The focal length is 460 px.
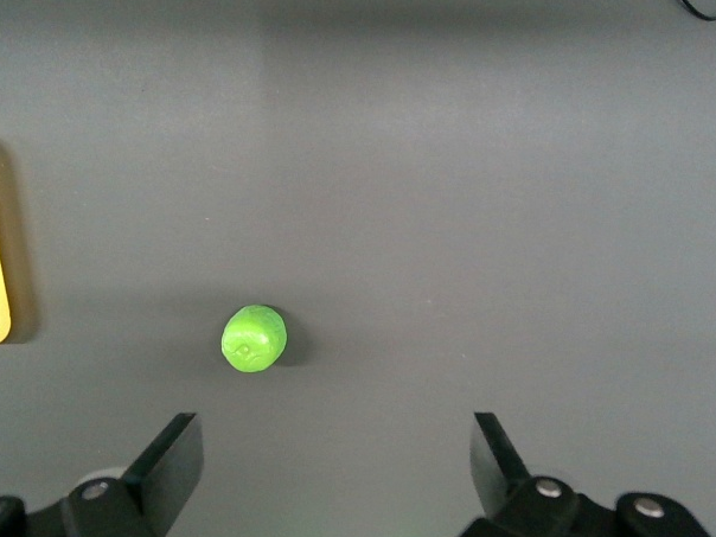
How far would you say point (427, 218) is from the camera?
1.823 ft

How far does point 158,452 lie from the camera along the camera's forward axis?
0.12 m

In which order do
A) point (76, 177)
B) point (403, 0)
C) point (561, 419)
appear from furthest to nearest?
point (561, 419) > point (76, 177) > point (403, 0)

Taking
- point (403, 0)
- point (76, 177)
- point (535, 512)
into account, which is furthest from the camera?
point (76, 177)

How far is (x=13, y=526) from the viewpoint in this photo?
3.76 inches

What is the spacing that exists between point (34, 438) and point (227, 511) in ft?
0.93

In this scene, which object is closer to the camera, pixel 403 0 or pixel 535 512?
pixel 535 512

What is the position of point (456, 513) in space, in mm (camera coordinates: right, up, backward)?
(140, -346, -644)

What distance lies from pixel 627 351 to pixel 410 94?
0.42 meters

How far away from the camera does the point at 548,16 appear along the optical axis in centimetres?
50.6

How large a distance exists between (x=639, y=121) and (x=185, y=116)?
52.9 centimetres

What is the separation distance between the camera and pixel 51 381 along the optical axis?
611 millimetres

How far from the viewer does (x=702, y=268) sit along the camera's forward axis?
22.16 inches

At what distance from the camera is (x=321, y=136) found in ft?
1.76

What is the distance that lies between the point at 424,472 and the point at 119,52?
65.3 centimetres

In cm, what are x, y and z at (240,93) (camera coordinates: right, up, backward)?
(-13.7, 20.3, -52.9)

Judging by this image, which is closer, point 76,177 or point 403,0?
point 403,0

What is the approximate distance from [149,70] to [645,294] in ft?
2.15

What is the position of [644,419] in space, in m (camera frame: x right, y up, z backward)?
(0.382, -0.201, -0.608)

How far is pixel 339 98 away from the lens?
1.733 feet

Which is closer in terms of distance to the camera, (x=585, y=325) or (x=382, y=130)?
(x=382, y=130)

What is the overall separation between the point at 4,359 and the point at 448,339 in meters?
0.59

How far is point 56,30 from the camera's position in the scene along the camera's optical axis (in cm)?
51.8
